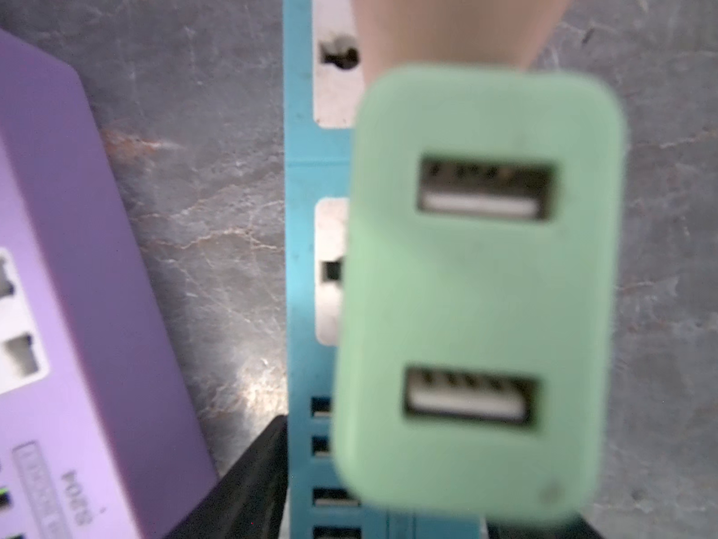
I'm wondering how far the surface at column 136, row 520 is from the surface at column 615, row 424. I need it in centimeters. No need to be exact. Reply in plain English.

The distance separating the surface at column 615, row 424 and the surface at column 136, row 520 is roughly 15 cm.

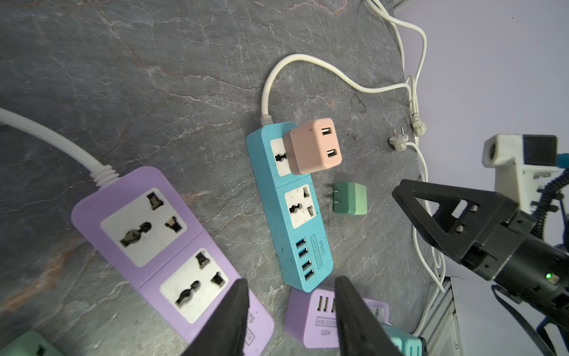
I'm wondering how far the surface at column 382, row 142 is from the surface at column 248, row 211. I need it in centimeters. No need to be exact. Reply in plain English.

The distance separating the surface at column 248, row 211 and the surface at column 382, row 142 is roughly 31 cm.

